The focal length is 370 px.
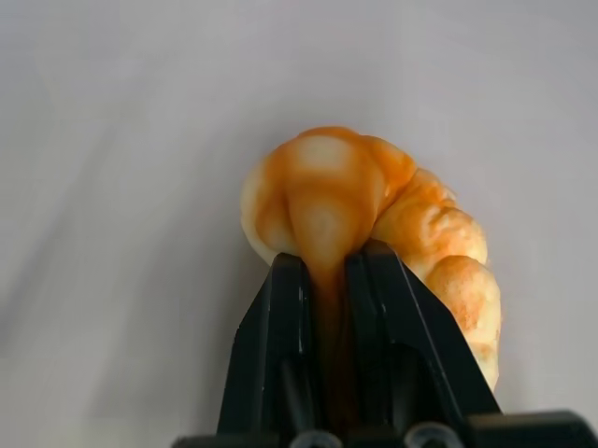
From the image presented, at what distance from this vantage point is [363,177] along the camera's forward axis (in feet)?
0.306

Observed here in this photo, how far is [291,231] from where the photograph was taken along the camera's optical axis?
3.29 inches

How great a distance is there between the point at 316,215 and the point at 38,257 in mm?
100

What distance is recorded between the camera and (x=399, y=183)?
3.99 inches

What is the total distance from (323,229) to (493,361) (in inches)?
2.31

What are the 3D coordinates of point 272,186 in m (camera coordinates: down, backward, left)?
(-0.009, -0.089, 0.005)

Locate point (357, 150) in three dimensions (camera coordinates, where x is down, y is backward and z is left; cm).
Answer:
(-2.0, -9.8, -1.7)

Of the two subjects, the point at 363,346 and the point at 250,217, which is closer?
the point at 363,346

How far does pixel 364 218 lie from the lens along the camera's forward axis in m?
0.086

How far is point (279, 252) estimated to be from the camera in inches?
3.40

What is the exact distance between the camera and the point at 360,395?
6.6cm

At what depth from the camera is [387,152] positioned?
102 mm

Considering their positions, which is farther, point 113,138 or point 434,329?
point 113,138

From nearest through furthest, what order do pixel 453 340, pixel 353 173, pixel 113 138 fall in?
pixel 453 340
pixel 353 173
pixel 113 138

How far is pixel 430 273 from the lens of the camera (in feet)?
0.302

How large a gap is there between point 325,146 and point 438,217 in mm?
34

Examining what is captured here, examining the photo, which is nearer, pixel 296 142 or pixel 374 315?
pixel 374 315

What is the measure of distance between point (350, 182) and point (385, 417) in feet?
0.163

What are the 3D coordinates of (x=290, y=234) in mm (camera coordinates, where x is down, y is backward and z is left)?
(2, -84, 1)

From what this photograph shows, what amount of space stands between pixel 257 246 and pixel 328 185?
0.024 meters

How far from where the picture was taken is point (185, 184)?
0.433 ft

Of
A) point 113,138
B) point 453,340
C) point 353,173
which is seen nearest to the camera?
point 453,340
